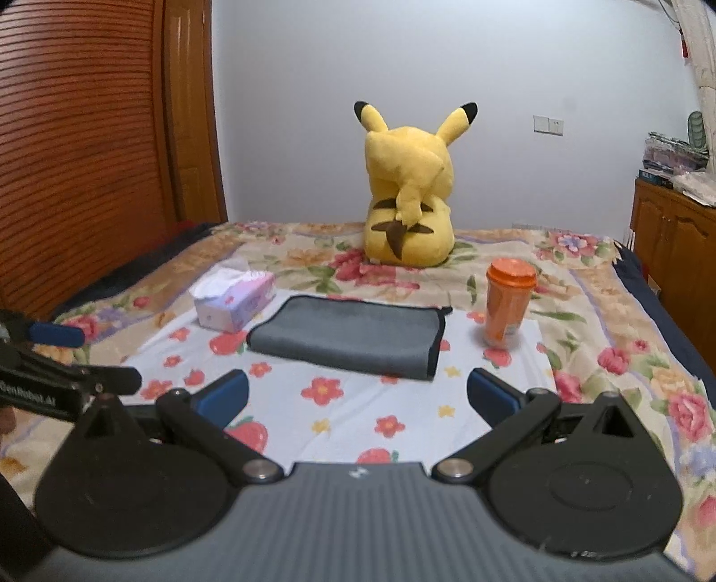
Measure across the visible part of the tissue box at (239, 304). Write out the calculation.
Physical size ~ 7.3 cm
Edges: (230, 287), (248, 322)
Apparent size = sqrt((248 - 230)**2 + (322 - 287)**2) = 39 px
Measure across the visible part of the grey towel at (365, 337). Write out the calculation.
Physical size ~ 29.9 cm
Edges: (254, 328), (439, 343)
Apparent size = sqrt((439 - 254)**2 + (343 - 328)**2) = 186 px
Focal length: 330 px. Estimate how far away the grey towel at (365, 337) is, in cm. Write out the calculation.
Depth = focal length * physical size / apparent size = 330 * 29.9 / 186 = 53.0 cm
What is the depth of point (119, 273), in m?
0.734
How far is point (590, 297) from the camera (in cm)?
66.0
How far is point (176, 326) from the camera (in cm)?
57.3
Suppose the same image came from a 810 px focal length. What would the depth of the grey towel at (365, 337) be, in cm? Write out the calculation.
Depth = focal length * physical size / apparent size = 810 * 29.9 / 186 = 130.2 cm
